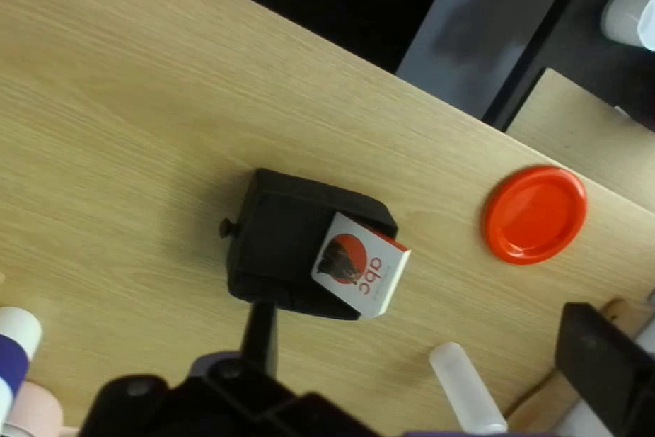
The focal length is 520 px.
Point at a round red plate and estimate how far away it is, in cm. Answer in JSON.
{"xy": [537, 206], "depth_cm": 66.9}
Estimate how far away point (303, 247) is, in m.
0.648
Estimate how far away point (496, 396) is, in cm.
83.3
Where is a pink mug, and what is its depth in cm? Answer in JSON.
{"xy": [33, 426], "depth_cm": 65.8}
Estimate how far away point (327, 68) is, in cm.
55.5
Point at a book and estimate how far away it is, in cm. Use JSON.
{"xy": [361, 260], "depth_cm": 60.1}
